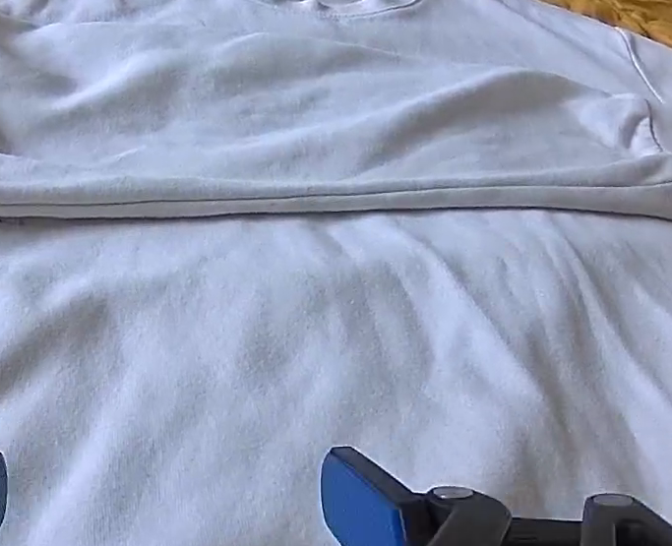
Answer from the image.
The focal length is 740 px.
Determine whether the surface at (115,446) or the surface at (239,63) is closer to the camera. Reply in plain English.
=> The surface at (115,446) is in front.
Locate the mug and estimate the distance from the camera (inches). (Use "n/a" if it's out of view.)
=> n/a
Depth estimate for the surface at (14,294), please. Reply in plain English.
=> 9.1 inches from the camera.
Locate a white sweatshirt and estimate the distance from the camera (inches). (Use "n/a" if it's out of view.)
=> (209,317), 9.5 inches
